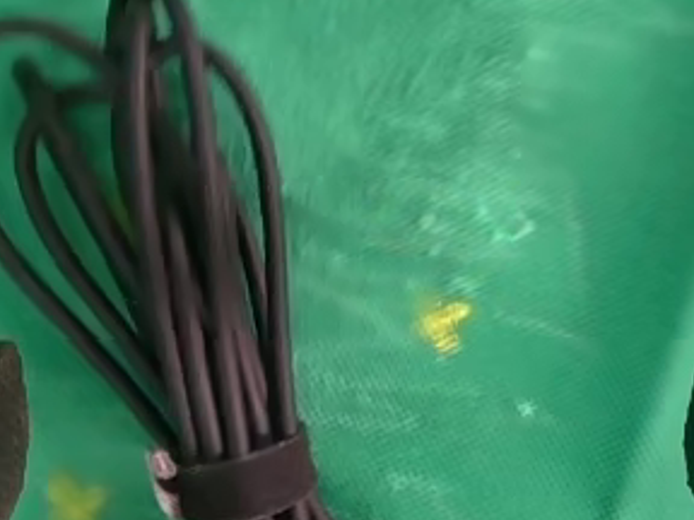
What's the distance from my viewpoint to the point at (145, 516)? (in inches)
7.8 in
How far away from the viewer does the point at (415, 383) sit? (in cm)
19.1 cm
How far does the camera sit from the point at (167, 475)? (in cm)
17.6 cm
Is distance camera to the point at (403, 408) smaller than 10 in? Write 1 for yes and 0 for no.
1
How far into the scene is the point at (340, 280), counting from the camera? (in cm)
18.7 cm
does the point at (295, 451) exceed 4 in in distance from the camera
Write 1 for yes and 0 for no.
1
